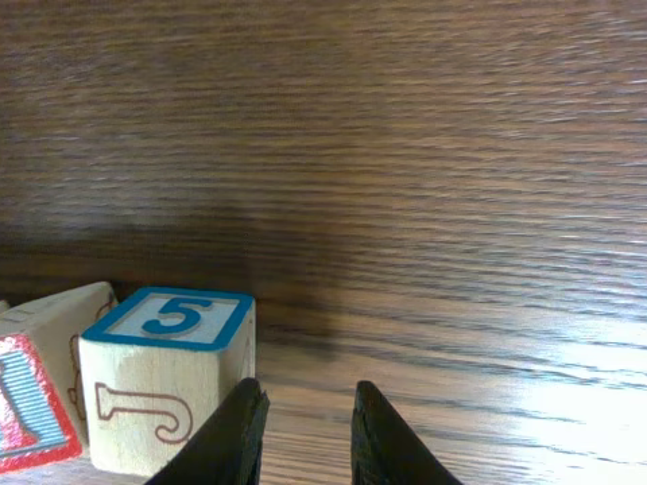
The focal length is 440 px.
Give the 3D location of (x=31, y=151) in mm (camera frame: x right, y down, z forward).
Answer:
(-76, -24, 109)

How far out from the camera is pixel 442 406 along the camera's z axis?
4.33 inches

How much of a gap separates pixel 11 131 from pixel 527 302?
0.134 meters

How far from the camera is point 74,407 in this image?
9.0cm

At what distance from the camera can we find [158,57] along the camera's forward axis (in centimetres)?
9.9

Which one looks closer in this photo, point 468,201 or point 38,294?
point 468,201

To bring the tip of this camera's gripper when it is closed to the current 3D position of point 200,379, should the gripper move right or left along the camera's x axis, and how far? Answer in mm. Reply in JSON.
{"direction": "left", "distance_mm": 19}

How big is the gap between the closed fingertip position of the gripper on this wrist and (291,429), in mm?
28

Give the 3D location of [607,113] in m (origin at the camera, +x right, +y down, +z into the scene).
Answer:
(0.057, -0.026, 0.090)

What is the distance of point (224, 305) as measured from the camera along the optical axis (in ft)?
0.337

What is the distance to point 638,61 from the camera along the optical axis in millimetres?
87

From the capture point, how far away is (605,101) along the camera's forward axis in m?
0.089

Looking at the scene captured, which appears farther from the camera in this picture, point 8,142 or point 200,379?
point 8,142

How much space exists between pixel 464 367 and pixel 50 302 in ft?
0.334

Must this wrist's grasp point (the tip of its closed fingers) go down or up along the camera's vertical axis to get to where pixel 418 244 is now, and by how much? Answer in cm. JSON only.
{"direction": "up", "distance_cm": 3.4}

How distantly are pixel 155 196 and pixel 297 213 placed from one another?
0.119ft

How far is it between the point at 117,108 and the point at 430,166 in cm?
7.5

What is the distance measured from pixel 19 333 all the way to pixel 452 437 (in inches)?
4.03

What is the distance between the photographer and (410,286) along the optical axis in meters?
0.104

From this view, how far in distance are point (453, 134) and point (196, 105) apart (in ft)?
0.192

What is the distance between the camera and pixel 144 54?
0.099 meters

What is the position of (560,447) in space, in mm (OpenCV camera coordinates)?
(57, 50, 108)

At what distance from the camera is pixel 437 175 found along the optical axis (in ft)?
0.320

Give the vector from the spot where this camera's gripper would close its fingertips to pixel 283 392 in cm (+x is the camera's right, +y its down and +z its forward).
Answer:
(-0.6, 0.5, 2.1)
